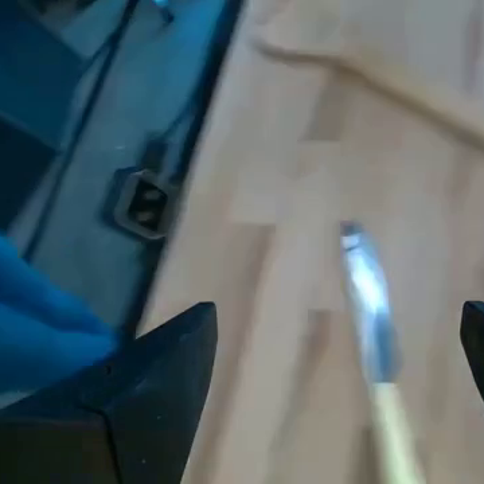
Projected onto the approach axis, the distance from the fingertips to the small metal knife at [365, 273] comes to 16.4 cm.
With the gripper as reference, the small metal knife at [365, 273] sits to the right.
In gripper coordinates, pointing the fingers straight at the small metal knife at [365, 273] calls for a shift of 2.9 cm to the right and 6.3 cm down.
